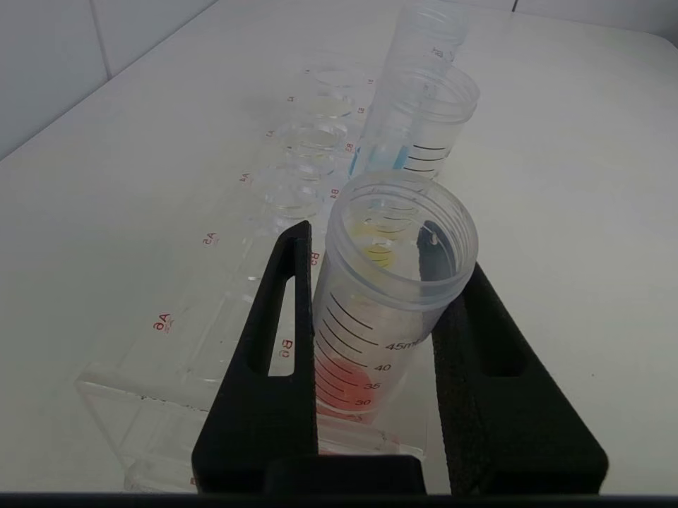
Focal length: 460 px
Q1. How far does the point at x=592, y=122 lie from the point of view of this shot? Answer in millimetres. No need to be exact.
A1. 421 millimetres

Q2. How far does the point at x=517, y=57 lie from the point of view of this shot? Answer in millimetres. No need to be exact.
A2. 527 millimetres

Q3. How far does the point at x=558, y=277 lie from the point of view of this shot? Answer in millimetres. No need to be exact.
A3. 267 millimetres

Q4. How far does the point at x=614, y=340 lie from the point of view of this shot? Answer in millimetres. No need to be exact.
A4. 237 millimetres

